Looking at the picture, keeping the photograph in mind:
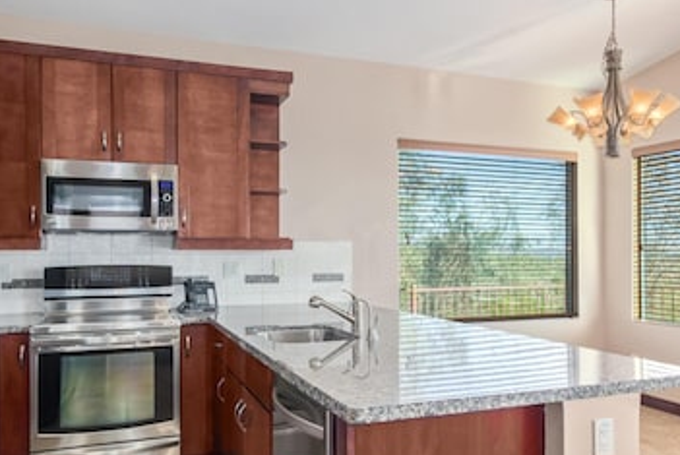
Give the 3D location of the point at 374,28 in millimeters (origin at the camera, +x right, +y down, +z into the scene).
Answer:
(232, -1346, 3861)

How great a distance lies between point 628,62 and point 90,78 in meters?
4.18

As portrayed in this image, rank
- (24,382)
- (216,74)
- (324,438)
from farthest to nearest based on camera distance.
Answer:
(216,74) → (24,382) → (324,438)

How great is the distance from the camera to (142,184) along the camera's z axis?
3.34m

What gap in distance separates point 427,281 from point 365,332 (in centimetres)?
239

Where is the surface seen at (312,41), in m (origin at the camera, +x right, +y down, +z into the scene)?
(-0.19, -1.30, 3.98)

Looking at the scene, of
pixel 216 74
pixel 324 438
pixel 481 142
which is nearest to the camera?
pixel 324 438

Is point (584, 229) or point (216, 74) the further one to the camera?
point (584, 229)

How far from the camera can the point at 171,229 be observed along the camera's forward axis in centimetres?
337

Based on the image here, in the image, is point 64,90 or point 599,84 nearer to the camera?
point 64,90

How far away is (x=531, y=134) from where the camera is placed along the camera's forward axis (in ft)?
16.4

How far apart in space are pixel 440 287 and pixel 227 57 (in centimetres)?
241

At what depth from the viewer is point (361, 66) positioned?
4.32m

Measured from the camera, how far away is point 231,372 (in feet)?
9.20

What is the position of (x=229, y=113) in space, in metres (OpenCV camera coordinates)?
(-0.69, -0.71, 3.55)

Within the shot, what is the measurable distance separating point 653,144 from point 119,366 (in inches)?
175

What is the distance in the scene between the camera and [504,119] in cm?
488

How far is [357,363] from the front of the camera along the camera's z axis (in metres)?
1.89

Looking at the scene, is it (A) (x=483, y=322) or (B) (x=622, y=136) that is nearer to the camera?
(B) (x=622, y=136)

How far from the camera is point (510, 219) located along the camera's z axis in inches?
197

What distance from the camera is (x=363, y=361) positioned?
6.30ft

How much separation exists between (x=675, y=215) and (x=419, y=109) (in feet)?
7.52

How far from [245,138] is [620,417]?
101 inches
